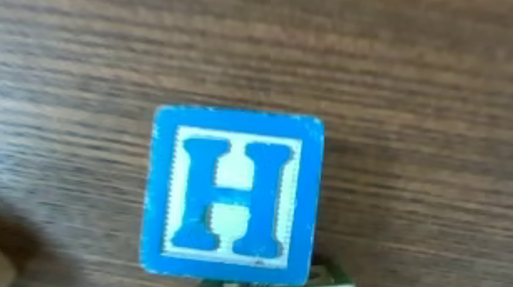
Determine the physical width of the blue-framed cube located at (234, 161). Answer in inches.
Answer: 1.2 inches
